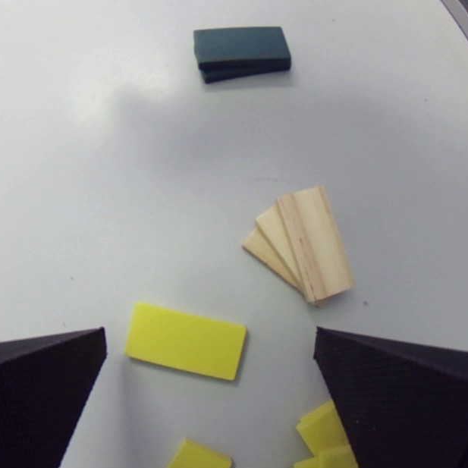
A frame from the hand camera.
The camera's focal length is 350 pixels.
Q1. Tell me how long the yellow wooden domino brick at column 177, row 340 is, end to end. I need it in cm. A rough figure will do. Just the number.
A1. 4

